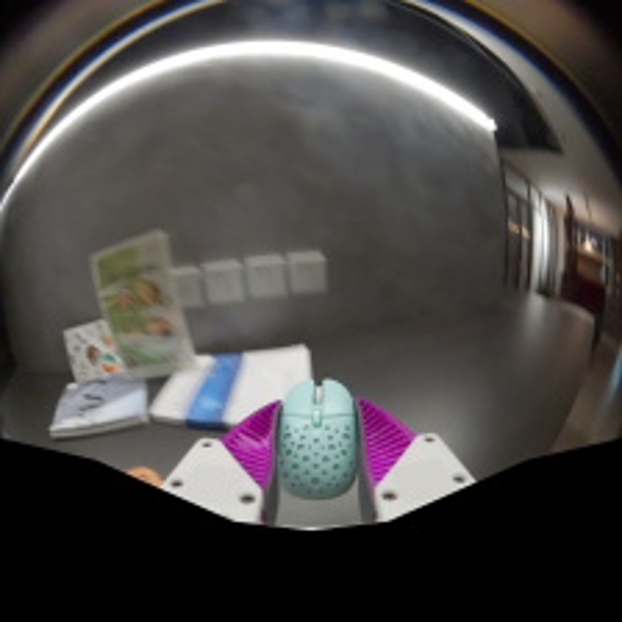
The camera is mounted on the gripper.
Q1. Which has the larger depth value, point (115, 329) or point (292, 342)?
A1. Point (292, 342).

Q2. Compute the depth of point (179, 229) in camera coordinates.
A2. ~0.493 m.

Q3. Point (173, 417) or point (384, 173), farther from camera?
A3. Point (384, 173).

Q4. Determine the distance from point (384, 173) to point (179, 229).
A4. ~0.570 m.

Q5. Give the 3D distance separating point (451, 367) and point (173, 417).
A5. ~0.586 m.

